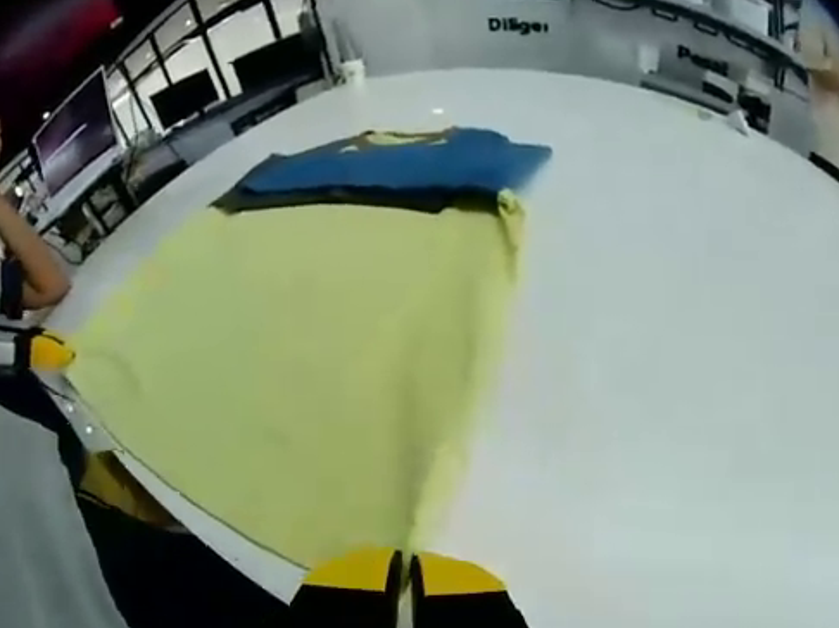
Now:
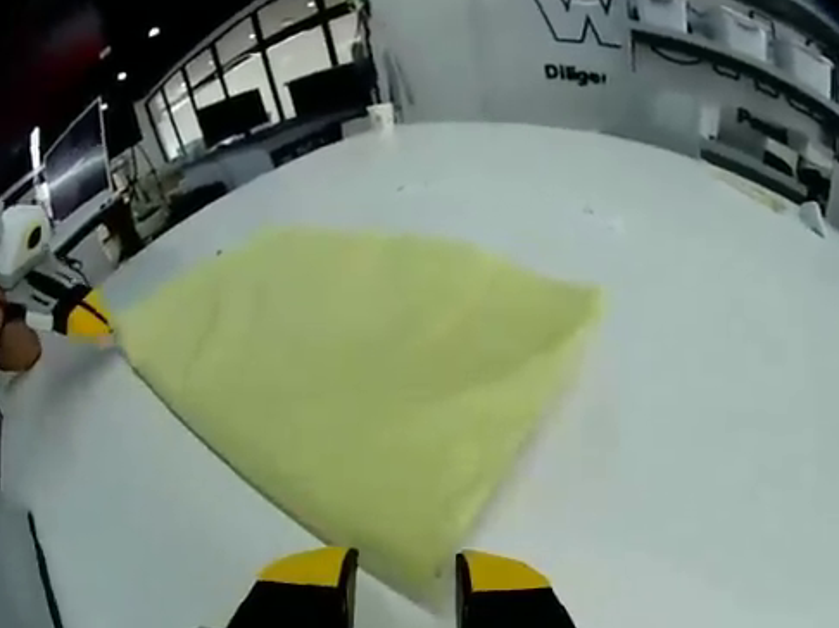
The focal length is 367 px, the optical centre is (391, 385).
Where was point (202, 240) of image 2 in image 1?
[230, 166]
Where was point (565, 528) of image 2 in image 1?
[580, 215]
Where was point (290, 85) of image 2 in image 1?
[235, 63]
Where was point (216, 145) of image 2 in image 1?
[170, 128]
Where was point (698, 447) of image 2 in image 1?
[641, 195]
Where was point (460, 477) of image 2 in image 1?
[515, 201]
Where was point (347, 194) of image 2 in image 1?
[356, 119]
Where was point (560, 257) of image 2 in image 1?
[533, 132]
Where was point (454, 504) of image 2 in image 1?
[518, 209]
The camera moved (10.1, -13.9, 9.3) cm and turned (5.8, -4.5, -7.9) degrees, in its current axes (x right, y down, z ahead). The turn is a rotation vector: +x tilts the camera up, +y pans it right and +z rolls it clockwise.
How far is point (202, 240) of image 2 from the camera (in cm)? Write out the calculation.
Same point in image 1: (230, 166)
Lens distortion: too large to triangulate
Estimated depth ~ 47.8 cm
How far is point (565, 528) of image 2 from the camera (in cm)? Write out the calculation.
Same point in image 1: (580, 215)
Lens distortion: too large to triangulate
Estimated depth ~ 12.8 cm
